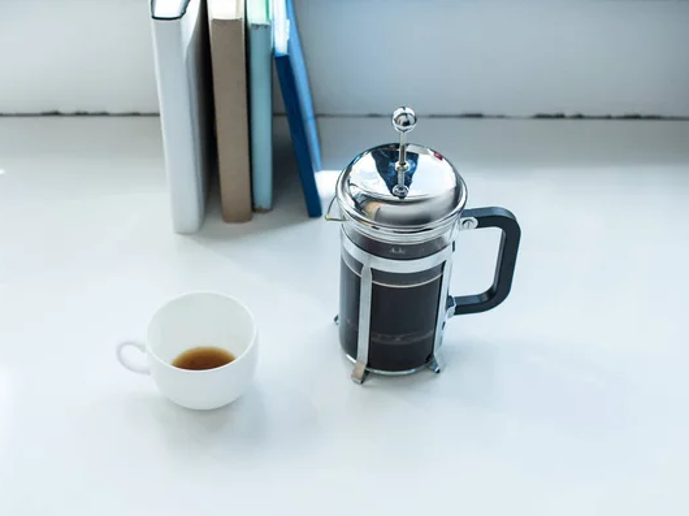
- What's the depth of the metal plunger rod in this frame, in inches? No need to be exact. Answer in JSON.
- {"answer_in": 41}
- What's the depth of the cup rim in this frame, in inches? No need to be exact. Answer in JSON.
- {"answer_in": 45}
- What's the depth of the white ceramic cup in this frame, in inches? No need to be exact. Answer in JSON.
- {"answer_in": 45}
